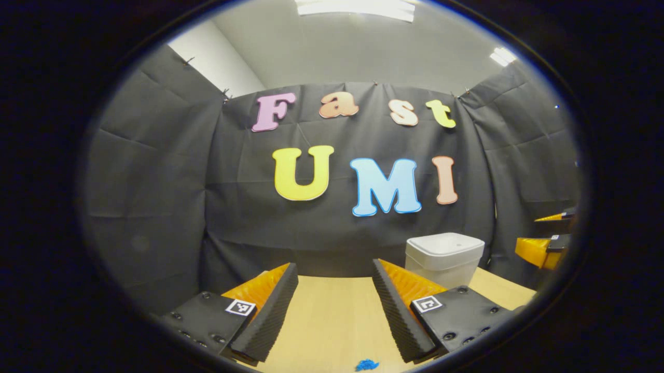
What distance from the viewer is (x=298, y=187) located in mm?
908

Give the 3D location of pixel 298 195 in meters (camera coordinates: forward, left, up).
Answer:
(0.903, 0.177, -0.028)

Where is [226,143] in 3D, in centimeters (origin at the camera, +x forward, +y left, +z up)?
(98.3, 74.6, 39.2)

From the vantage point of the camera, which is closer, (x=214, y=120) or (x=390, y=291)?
(x=390, y=291)

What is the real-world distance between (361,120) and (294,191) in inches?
25.73

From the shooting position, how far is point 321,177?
2.985ft

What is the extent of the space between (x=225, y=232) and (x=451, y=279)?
1.217 meters

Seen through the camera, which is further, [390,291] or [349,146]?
[349,146]

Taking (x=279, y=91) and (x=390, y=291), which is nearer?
(x=390, y=291)

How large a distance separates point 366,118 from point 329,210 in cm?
69.1

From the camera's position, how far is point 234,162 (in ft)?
3.137

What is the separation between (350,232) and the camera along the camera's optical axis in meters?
0.865

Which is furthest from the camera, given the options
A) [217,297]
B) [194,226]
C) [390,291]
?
[194,226]

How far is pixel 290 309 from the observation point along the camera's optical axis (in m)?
0.519

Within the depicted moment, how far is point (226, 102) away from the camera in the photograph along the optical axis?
3.436 ft

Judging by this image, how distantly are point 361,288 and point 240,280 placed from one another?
2.729 feet

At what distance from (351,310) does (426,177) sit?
0.895 metres

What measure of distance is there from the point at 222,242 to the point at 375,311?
1032 millimetres

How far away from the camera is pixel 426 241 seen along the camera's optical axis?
51.2 cm

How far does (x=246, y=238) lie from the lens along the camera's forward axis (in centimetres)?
90.6

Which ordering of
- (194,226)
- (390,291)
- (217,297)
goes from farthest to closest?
(194,226), (390,291), (217,297)

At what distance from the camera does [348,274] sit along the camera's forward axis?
2.794ft

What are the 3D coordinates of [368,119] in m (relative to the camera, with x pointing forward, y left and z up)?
(0.952, -0.242, 0.521)
